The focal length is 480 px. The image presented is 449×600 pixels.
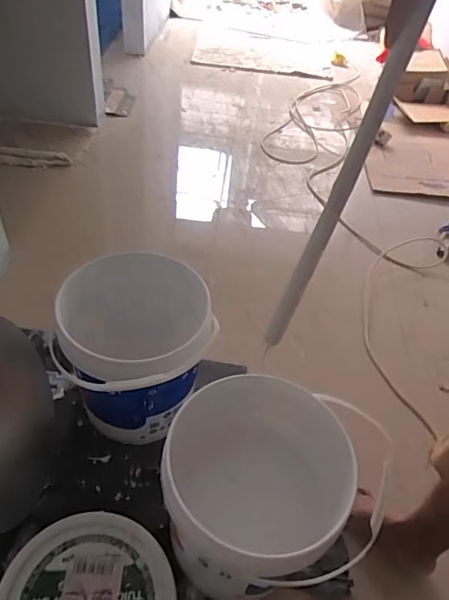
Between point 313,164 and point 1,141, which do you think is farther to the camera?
point 313,164

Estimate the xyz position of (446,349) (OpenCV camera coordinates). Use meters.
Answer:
(0.641, 0.142, 1.380)

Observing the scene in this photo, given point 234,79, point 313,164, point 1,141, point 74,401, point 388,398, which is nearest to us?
point 74,401

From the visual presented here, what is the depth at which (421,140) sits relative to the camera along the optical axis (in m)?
2.19

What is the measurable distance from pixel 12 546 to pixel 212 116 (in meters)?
2.39

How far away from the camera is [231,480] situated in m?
0.86

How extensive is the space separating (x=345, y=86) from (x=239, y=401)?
2.29 meters

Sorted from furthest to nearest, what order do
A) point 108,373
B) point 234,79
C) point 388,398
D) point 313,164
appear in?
point 234,79
point 313,164
point 388,398
point 108,373

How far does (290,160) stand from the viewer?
2108 mm

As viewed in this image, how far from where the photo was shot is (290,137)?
7.091 ft

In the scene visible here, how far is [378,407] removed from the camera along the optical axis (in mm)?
1221

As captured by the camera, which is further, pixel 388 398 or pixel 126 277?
pixel 388 398

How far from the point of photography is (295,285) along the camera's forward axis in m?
0.52

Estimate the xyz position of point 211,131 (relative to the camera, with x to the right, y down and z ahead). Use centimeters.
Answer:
(-7.4, -94.6, 269.1)

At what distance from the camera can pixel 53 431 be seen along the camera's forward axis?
3.485 feet

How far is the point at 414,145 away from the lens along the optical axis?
2155mm

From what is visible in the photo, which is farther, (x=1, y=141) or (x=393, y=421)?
(x=1, y=141)

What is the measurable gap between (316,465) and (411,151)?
1691 millimetres

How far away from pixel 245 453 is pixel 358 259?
0.88 metres

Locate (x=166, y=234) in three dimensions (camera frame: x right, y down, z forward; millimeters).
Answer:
(-245, -277, 2013)

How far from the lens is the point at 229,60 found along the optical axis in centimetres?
268.2

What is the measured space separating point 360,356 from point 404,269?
0.42m

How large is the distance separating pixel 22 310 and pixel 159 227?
76.0cm
